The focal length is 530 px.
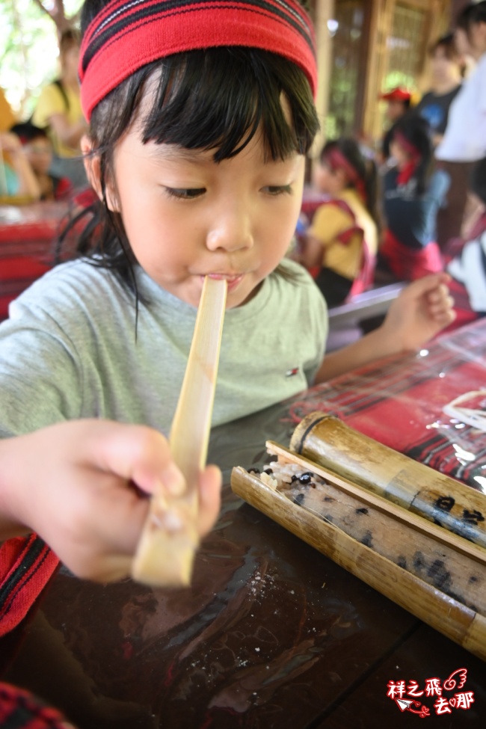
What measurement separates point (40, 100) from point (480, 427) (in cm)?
305

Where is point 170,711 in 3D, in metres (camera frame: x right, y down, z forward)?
(-0.05, 0.25, 0.39)

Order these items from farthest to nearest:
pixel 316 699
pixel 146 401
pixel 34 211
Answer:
pixel 34 211
pixel 146 401
pixel 316 699

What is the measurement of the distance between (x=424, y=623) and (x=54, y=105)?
314 centimetres

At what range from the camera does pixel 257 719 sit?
0.38m

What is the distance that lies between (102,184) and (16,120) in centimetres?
302

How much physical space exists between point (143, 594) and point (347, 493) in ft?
0.71

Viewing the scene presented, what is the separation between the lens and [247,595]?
19.0 inches

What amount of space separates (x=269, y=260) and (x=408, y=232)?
263 cm

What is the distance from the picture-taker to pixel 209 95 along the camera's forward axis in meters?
0.57

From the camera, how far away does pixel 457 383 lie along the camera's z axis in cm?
90

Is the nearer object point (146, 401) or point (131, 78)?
point (131, 78)

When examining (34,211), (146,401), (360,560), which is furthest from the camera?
(34,211)

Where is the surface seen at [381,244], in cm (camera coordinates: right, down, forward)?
(80, -69, 304)

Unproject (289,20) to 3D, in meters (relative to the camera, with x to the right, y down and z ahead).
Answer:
(0.06, -0.42, 0.64)

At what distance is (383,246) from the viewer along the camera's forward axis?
10.1 ft

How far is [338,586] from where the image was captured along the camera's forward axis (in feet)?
1.61

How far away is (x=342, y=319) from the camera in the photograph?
229 centimetres

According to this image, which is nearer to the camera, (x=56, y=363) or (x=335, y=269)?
(x=56, y=363)

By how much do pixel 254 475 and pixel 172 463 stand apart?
282 mm

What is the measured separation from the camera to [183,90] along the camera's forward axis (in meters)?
0.57

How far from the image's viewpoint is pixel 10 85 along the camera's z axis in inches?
166
